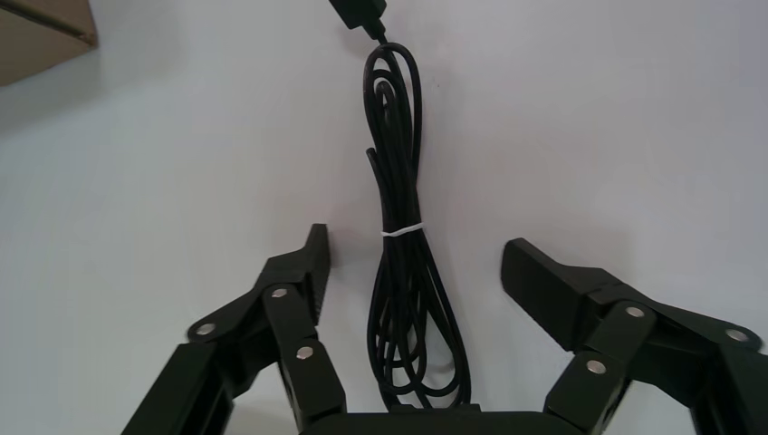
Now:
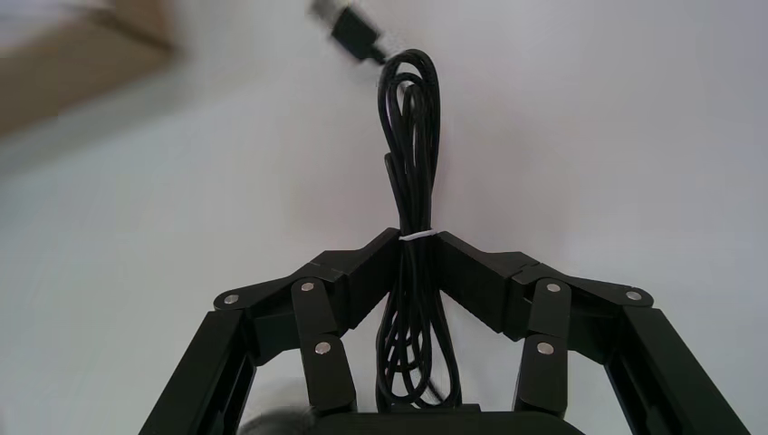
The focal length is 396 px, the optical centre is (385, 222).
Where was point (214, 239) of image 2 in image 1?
[96, 246]
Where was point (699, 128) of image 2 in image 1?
[654, 115]
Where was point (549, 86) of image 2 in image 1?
[482, 63]
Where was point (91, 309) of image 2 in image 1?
out of view
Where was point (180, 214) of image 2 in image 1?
[55, 216]
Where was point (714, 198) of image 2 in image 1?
[669, 198]
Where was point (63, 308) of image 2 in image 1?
out of view
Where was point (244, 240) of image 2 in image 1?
[131, 247]
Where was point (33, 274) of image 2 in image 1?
out of view
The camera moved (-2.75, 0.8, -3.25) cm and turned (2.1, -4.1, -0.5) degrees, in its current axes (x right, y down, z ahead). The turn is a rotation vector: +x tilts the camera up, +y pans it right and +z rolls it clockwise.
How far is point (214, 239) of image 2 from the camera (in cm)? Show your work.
Same point in image 1: (96, 246)
Lens distortion: small
With the camera's turn undone = (96, 246) rotated by (-2.1, 4.1, 0.5) degrees = (136, 257)
Disparity in x = 136 − 214 = -78 px
Pixels from centre = 136 − 385 = -249 px
Depth = (focal length × move right − pixels from centre × move ahead) / disparity = (396 × (-2.75) − (-249) × (-3.25)) / (-78) = (-1089 − 809.25) / (-78) = -1898.25 / (-78) = 24.3 cm
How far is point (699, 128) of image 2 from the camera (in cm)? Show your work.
Same point in image 1: (654, 115)
Lens distortion: small
With the camera's turn undone = (654, 115) rotated by (-2.1, 4.1, 0.5) degrees = (696, 128)
Disparity in x = 696 − 699 = -3 px, too small to triangulate
Depth ≈ 16.5 cm
